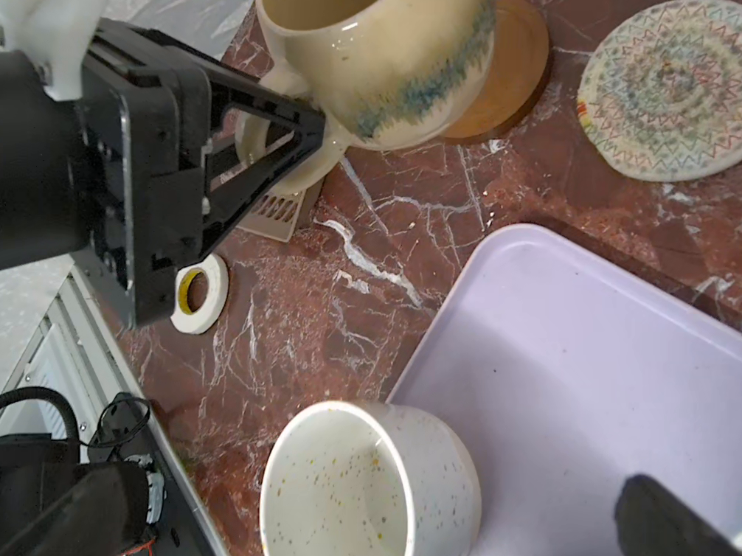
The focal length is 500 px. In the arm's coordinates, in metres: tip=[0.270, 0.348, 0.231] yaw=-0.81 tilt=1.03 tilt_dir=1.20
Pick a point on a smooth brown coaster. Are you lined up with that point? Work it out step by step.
Smooth brown coaster: pixel (515, 80)
Going straight down, the gripper lands at: (599, 463)
Gap right in the image ≈ -0.009 m
Gap up in the image ≈ 0.223 m
Image right, in the arm's axes = (cos(yaw), sin(yaw)) = (cos(-0.81), sin(-0.81)) = (0.689, -0.724)
Image up, in the arm's axes = (-sin(yaw), cos(yaw)) = (0.724, 0.689)
Move = gap right · image right + gap up · image up = -0.009 · (0.689, -0.724) + 0.223 · (0.724, 0.689) = (0.155, 0.160) m
Goal = tip + move = (0.270, 0.348) + (0.155, 0.160) = (0.425, 0.508) m
Distance to move = √(0.155² + 0.160²) = 0.223 m
Lined up (within 0.02 m)? 0.223 ≥ 0.02, so no
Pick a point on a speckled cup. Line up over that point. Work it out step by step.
Speckled cup: pixel (368, 516)
Going straight down, the gripper lands at: (599, 463)
Gap right in the image ≈ -0.136 m
Gap up in the image ≈ -0.028 m
Image right, in the arm's axes = (cos(yaw), sin(yaw)) = (cos(-0.81), sin(-0.81)) = (0.689, -0.724)
Image up, in the arm's axes = (-sin(yaw), cos(yaw)) = (0.724, 0.689)
Move = gap right · image right + gap up · image up = -0.136 · (0.689, -0.724) + (-0.028) · (0.724, 0.689) = (-0.114, 0.079) m
Goal = tip + move = (0.270, 0.348) + (-0.114, 0.079) = (0.156, 0.427) m
Distance to move = √((-0.114)² + 0.079²) = 0.139 m
Lined up to begin with (within 0.02 m)? 0.139 ≥ 0.02, so no
